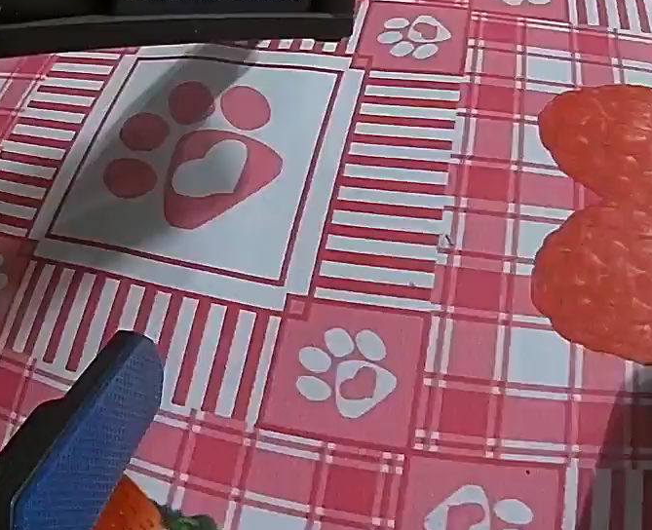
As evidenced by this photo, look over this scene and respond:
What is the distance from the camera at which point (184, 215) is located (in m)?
0.139

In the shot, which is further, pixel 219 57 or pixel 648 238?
pixel 219 57

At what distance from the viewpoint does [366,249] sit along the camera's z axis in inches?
5.10

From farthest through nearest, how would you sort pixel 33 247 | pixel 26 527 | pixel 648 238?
pixel 33 247, pixel 648 238, pixel 26 527

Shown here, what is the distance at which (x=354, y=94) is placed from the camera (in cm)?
15.0

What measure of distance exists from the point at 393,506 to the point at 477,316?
42 mm

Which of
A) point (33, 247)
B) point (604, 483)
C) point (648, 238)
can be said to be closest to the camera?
point (604, 483)

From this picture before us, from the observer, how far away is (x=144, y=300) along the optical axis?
0.131 meters

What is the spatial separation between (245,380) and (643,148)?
108 millimetres

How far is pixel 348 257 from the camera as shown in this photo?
0.424ft

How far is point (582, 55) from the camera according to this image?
14.7 cm

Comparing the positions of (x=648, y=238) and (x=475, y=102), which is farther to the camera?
(x=475, y=102)

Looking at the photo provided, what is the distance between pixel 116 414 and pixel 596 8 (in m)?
0.167

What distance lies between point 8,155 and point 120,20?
9.6 cm

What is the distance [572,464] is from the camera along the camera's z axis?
0.103m

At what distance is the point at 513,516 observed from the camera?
0.101 metres

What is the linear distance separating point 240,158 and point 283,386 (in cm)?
5.8

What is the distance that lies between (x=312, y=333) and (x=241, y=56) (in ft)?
0.278

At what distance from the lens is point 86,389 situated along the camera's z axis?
0.307ft

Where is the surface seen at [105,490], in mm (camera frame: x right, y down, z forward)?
(-39, 40, 94)

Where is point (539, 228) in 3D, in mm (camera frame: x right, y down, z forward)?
(47, -7, 126)

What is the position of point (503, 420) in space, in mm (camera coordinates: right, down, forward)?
(33, 31, 109)

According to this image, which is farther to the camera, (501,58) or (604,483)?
(501,58)
